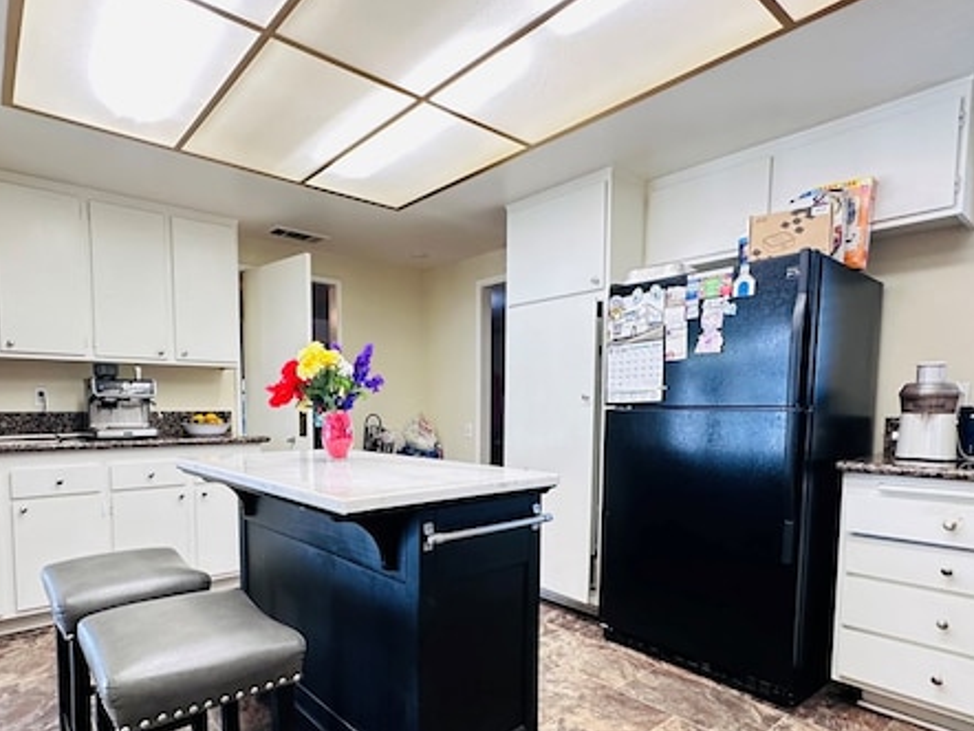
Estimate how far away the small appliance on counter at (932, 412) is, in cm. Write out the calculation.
Edge pixels: (934, 361), (926, 462)
Real size ≈ 38.3 cm
Apparent size = √((934 - 926)² + (462 - 361)²) = 101 px
Focal length ≈ 590 px
Distance from the camera = focal length × real size / apparent size = 590 × 38.3 / 101 = 223.7 cm
